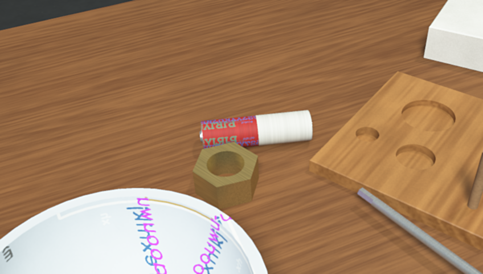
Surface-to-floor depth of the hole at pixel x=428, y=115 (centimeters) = 0.4
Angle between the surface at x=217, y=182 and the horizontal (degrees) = 0
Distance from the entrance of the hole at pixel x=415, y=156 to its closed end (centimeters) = 0.5
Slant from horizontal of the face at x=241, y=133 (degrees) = 55
